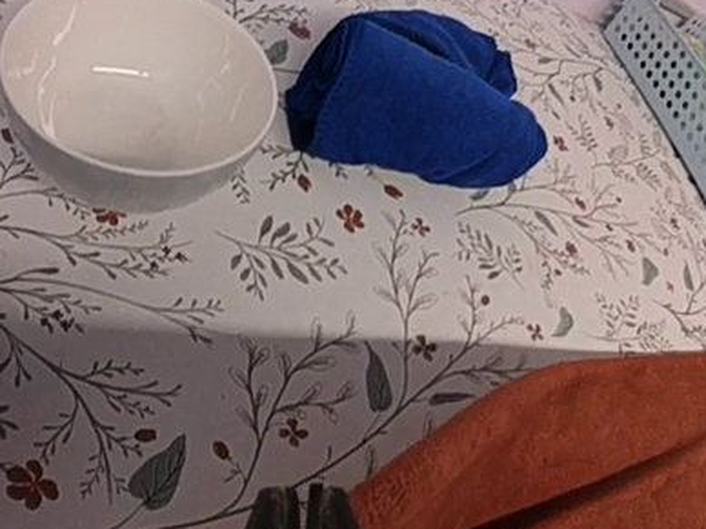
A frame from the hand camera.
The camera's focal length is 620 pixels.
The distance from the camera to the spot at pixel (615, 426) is 340mm.
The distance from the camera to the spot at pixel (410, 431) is 284mm.
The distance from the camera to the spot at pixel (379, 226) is 339mm.
